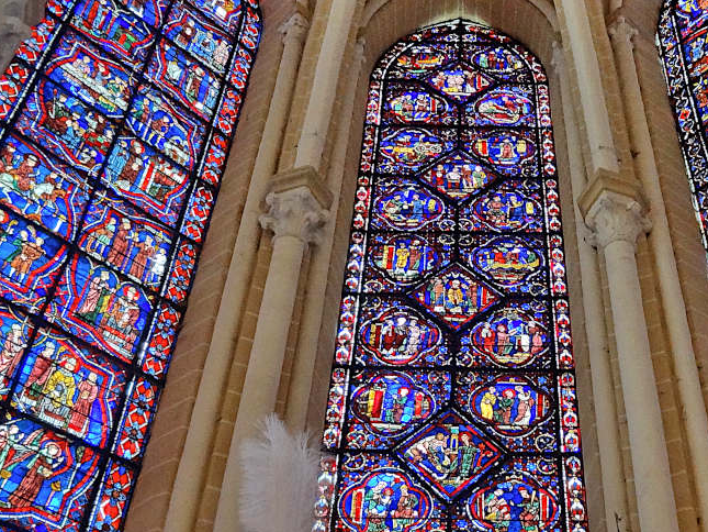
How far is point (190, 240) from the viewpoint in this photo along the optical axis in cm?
743

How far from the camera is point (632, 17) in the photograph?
9.04 m

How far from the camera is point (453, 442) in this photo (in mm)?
6462

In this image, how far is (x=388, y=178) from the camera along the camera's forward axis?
846cm

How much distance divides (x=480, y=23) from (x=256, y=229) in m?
4.51

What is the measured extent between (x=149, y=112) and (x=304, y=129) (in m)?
1.38

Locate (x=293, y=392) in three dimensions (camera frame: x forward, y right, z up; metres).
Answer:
(6.06, -0.35, -0.76)

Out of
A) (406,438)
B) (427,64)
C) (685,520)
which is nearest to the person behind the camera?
(685,520)

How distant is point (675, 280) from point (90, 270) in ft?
12.5

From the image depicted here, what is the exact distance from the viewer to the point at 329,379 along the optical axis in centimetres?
677

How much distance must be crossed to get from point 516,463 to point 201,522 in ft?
6.92

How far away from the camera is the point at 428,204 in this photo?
8216mm

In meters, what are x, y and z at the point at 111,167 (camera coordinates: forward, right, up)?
(7.33, -1.68, 0.68)

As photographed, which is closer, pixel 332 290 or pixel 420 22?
pixel 332 290

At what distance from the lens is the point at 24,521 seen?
5.37 meters

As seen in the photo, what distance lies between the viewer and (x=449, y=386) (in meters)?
6.81

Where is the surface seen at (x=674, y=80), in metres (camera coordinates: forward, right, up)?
(8.64, 2.83, 1.64)

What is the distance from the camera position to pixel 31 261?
637cm

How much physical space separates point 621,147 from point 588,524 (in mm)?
2793

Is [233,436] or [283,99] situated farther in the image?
[283,99]

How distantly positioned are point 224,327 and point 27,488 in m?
1.45

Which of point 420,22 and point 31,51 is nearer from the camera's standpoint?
point 31,51

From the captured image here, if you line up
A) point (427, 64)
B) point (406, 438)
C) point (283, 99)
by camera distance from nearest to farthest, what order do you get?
point (406, 438), point (283, 99), point (427, 64)
